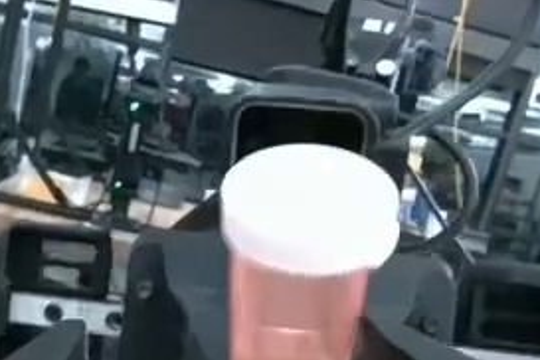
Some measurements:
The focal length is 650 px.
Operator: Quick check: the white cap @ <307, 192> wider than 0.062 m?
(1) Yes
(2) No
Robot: (2)
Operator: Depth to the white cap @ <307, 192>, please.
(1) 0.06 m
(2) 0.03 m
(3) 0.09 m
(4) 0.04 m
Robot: (3)
